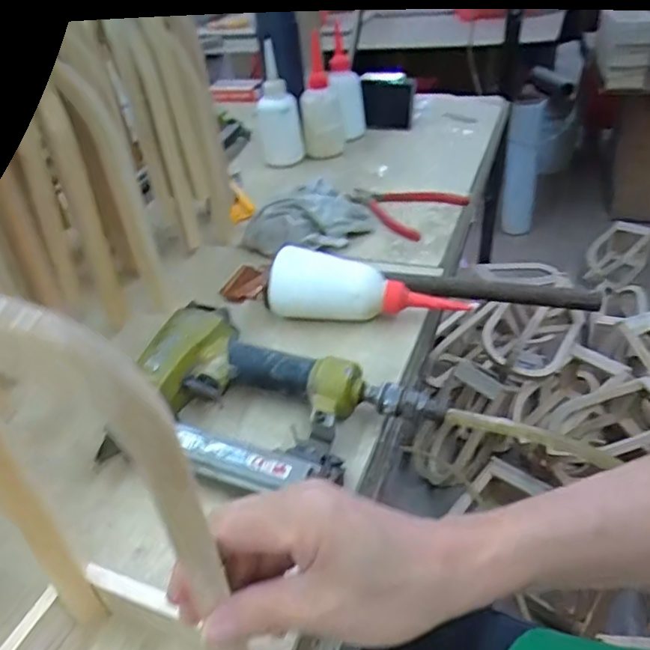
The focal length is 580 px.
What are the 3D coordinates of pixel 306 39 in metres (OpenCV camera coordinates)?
(-0.028, -0.435, 0.879)

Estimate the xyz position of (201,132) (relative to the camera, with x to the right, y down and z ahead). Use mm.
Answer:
(-133, -208, 625)

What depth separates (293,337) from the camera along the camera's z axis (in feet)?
1.793

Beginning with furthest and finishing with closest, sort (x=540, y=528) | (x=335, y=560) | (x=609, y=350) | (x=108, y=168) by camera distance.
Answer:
1. (x=609, y=350)
2. (x=108, y=168)
3. (x=540, y=528)
4. (x=335, y=560)

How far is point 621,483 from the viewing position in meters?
0.290

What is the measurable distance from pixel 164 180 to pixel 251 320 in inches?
7.43

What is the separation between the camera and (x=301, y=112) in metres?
0.900

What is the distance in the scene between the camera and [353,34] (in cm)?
150.7

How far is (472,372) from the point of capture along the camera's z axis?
1.146 meters

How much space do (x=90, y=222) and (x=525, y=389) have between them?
862 millimetres

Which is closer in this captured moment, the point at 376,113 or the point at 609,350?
the point at 376,113

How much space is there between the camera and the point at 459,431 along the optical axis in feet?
4.219

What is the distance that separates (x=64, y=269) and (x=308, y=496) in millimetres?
358

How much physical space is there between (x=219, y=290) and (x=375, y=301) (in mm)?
185

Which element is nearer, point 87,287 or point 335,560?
point 335,560

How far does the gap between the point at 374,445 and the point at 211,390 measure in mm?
132

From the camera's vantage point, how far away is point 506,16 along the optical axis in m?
1.688

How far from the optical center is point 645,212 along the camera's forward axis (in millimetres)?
1940

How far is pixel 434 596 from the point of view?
245 mm

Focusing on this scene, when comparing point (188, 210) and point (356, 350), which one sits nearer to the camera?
point (356, 350)

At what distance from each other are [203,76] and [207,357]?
12.72 inches

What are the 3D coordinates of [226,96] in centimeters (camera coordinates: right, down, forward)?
(-21.9, -50.6, 128.1)

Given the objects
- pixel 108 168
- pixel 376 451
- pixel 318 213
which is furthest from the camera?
pixel 318 213
